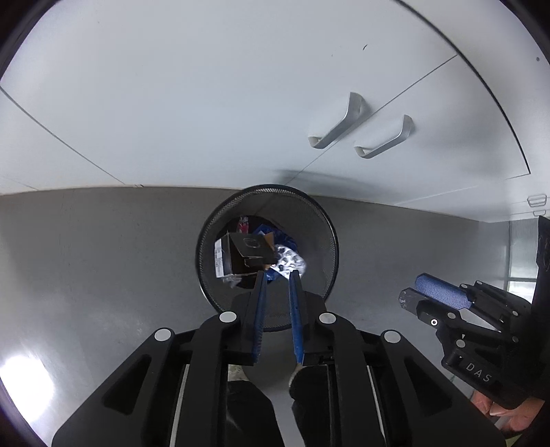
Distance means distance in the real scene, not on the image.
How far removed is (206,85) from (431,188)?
56.4 cm

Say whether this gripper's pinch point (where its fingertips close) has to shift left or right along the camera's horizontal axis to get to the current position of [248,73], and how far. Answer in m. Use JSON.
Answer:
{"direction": "left", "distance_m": 0.025}

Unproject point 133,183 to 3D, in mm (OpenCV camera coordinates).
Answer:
(-408, -122, 482)

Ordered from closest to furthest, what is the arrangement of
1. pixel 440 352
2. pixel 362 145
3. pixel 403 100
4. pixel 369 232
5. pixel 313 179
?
pixel 403 100
pixel 362 145
pixel 313 179
pixel 369 232
pixel 440 352

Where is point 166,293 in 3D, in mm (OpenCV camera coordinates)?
(-320, 191, 524)

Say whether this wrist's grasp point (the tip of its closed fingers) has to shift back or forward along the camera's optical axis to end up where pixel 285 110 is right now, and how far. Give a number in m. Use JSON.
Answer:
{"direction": "forward", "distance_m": 0.075}

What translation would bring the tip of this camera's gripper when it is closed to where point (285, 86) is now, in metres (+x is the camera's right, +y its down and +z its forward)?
(0.007, -0.164, 0.032)

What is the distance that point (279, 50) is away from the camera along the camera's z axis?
0.12 metres

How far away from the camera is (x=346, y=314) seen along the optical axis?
66.5 centimetres

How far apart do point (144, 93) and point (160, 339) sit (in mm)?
215

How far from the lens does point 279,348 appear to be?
23.97 inches

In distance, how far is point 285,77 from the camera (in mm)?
150

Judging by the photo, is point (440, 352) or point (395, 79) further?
point (440, 352)

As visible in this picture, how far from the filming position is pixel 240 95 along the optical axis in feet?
0.58

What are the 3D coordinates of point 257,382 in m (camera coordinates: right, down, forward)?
(-0.073, 0.533, 0.578)

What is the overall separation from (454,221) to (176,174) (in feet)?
4.32

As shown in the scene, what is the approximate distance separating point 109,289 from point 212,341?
65.4 cm

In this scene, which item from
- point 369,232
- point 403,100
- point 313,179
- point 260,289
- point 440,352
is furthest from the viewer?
point 440,352

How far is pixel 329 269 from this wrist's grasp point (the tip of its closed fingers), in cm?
29.0

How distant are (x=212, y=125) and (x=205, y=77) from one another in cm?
9.1

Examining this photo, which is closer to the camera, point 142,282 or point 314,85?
point 314,85

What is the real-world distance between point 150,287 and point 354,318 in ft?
2.22

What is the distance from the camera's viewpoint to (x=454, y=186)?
39.7cm

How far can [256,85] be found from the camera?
0.16 m

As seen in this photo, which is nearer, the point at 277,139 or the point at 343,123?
the point at 343,123

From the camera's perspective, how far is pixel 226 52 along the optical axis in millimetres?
116

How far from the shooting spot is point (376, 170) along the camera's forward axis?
0.37 metres
